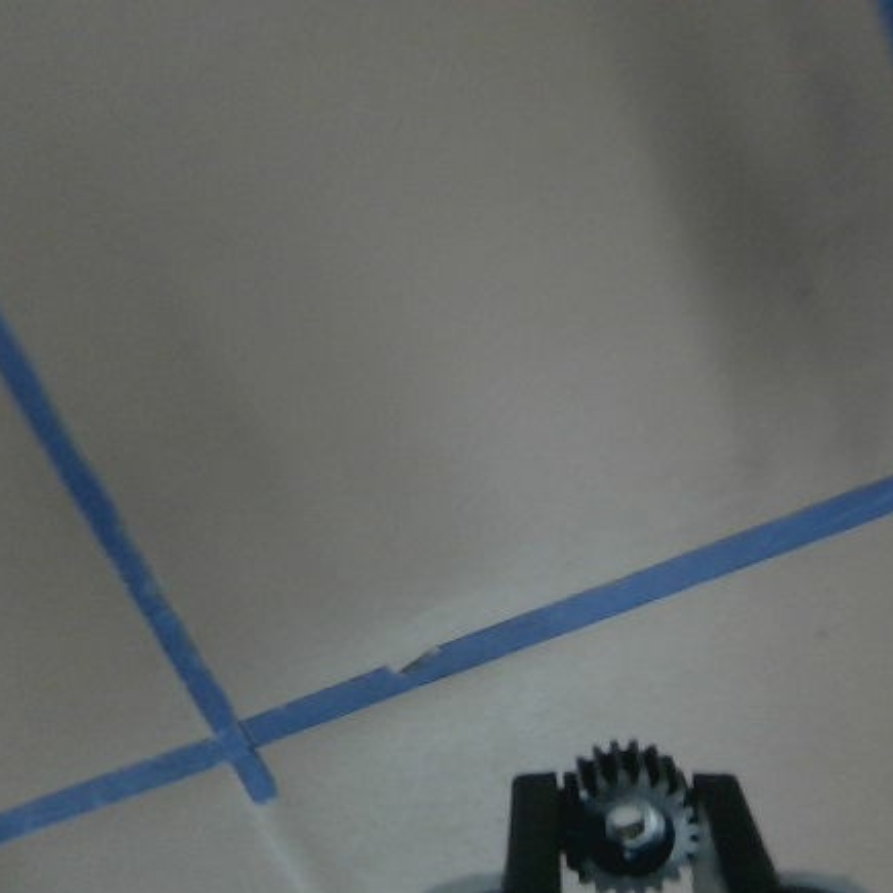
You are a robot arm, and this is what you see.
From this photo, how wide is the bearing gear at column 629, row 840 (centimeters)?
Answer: 1.9 cm
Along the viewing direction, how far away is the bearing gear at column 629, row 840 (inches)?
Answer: 5.6 in
